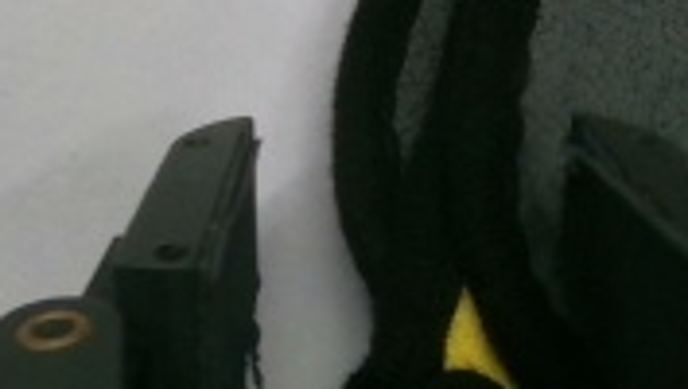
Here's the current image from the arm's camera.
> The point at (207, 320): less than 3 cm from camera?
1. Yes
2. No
2.
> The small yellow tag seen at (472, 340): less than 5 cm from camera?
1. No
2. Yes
1.
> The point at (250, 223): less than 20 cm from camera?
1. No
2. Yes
2.
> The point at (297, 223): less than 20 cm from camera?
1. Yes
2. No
1.
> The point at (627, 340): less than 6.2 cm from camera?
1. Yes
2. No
2.
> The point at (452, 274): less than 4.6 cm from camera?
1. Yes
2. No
2.
